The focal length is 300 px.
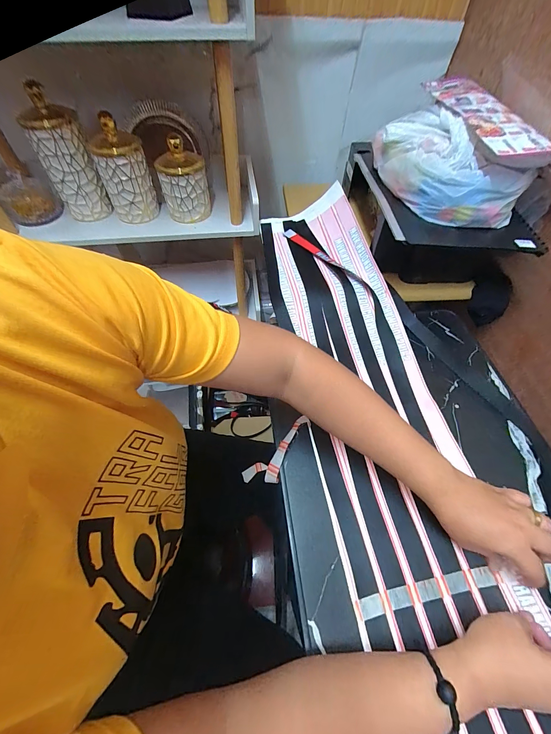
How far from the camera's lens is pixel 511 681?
0.826 ft

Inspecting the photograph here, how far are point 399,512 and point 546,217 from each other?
1.893 ft

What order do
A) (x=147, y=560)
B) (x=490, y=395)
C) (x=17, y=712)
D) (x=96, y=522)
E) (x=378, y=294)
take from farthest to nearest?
(x=378, y=294) > (x=490, y=395) > (x=147, y=560) > (x=96, y=522) > (x=17, y=712)

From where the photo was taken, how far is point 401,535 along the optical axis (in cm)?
36.9

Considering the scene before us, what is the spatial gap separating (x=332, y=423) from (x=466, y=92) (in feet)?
2.131

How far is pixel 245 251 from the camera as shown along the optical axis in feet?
4.129

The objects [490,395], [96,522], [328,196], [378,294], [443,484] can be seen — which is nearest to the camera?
[96,522]

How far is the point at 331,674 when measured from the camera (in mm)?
271

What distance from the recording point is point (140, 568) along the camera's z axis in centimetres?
27.6

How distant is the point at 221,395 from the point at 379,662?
3.006 feet

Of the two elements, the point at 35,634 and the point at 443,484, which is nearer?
the point at 35,634

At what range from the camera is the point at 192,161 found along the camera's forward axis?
66.8 centimetres

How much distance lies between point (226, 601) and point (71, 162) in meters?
0.987

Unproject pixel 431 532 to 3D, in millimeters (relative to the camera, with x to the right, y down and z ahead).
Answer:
(193, 205, 371)

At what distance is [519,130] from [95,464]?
0.698 meters

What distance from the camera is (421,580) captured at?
0.345 metres

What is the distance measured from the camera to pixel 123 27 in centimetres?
47.8

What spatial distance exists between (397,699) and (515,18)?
1.136m

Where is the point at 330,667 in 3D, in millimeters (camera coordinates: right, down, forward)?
(51, 279, 278)

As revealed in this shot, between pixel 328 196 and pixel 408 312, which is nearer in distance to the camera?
pixel 408 312

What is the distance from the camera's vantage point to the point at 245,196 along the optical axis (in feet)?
2.931

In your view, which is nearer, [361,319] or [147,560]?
[147,560]

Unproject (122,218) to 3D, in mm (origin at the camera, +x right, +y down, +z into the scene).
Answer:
(-375, -366, 737)
